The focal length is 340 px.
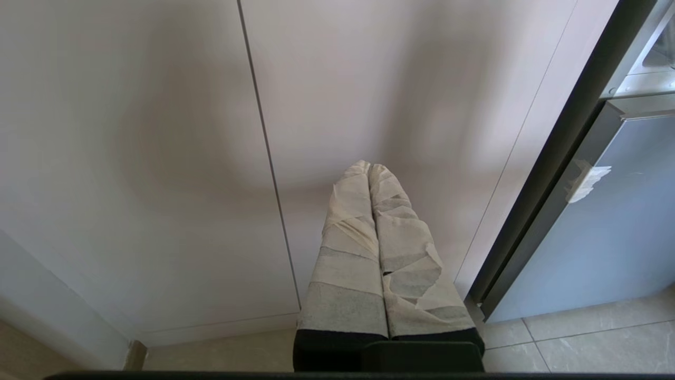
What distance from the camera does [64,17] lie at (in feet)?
1.291

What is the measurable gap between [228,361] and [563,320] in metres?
1.104

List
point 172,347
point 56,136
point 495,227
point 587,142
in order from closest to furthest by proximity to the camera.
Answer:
point 56,136
point 587,142
point 495,227
point 172,347

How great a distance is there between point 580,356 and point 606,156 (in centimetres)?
78.9

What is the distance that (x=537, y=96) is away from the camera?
589 millimetres

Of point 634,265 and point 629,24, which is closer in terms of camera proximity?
point 629,24

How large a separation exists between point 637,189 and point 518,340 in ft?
2.101

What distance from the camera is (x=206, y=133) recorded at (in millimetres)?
538

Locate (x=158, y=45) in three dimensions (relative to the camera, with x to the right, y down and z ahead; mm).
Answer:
(-229, -188, 433)

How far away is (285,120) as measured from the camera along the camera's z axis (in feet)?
1.797

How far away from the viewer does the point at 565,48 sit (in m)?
0.532

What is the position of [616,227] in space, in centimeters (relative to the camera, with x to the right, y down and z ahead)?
(63.1, 7.7, 77.3)

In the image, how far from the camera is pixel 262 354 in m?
1.075

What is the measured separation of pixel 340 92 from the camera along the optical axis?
52.7 cm

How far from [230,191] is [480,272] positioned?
0.826 meters

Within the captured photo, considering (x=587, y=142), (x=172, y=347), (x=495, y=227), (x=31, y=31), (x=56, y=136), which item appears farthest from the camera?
(x=172, y=347)

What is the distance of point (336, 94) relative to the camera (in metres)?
0.529

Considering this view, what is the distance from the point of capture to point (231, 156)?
22.82 inches

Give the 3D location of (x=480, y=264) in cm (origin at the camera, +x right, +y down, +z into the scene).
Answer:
(41.3, 20.7, 99.8)

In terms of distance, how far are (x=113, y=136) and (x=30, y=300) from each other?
41.5 centimetres

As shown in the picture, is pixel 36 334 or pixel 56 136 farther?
pixel 36 334

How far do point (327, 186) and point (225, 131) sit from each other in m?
0.218
